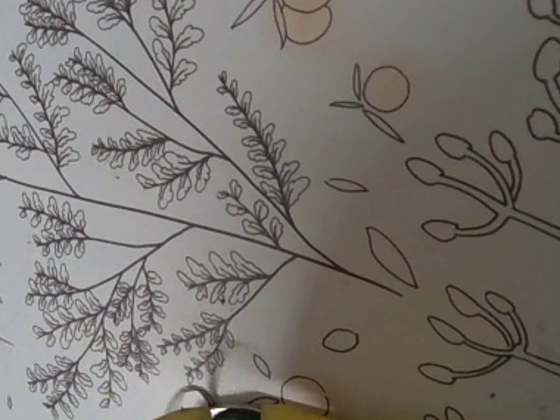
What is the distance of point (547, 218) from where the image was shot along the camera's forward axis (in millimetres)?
82

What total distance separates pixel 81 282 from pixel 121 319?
12 millimetres

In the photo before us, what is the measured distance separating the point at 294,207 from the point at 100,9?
51mm

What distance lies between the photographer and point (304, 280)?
3.85 inches

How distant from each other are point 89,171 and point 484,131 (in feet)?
0.236

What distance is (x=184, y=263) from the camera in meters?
0.107

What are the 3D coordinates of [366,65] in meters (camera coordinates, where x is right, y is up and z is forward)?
(0.013, 0.022, 0.087)

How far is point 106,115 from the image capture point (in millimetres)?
107

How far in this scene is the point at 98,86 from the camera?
4.19 inches

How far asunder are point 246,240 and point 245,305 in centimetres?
1.2

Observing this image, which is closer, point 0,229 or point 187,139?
point 187,139

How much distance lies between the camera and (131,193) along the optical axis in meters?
0.108

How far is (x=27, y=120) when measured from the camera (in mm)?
115

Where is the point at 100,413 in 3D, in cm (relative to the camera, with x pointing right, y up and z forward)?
(-3.9, -4.5, 12.3)

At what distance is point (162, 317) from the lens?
4.36 inches

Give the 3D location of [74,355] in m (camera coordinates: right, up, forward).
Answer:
(-0.045, -0.032, 0.122)

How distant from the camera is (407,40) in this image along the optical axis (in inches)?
3.32

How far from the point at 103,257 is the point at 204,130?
0.035 meters

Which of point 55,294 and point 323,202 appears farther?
point 55,294

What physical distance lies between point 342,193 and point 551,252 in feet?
0.100

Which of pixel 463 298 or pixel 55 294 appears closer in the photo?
pixel 463 298
